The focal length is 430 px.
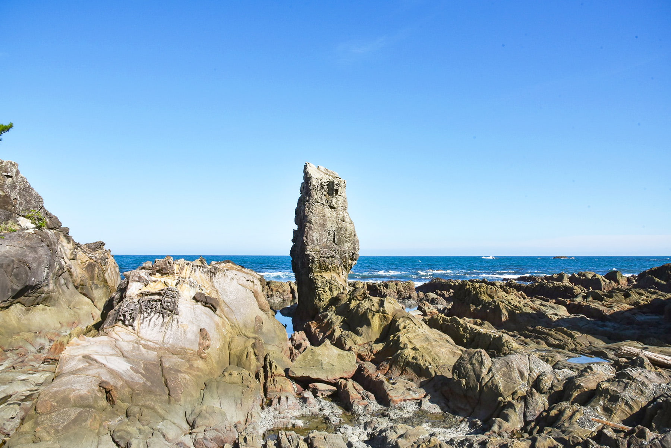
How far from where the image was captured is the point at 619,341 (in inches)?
550

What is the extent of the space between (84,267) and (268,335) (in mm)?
8335

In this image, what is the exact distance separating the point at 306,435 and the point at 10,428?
4.49 m

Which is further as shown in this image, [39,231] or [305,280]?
[305,280]

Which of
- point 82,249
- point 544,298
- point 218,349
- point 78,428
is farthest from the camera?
point 544,298

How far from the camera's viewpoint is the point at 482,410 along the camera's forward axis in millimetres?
8461

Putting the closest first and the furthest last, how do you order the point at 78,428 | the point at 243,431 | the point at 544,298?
the point at 78,428 < the point at 243,431 < the point at 544,298

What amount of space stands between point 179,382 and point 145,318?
6.56ft

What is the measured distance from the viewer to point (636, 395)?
7262 mm

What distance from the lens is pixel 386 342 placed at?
1216 cm

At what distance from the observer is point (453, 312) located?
67.3 feet

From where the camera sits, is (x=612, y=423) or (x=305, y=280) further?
(x=305, y=280)

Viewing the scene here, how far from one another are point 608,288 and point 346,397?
2264cm

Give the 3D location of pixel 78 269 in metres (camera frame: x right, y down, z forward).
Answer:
(-9.42, 1.68, 15.65)

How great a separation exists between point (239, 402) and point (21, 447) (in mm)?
3663

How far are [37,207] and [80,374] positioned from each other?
9393 mm

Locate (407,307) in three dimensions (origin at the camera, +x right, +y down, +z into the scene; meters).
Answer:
(4.29, 4.98, 25.50)

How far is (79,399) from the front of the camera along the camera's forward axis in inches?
272

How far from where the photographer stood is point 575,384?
26.1 ft

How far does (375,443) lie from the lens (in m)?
7.46

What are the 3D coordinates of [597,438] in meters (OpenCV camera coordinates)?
(3.97, 3.26, 6.47)

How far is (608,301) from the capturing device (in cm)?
1988

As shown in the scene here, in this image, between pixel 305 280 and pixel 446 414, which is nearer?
pixel 446 414
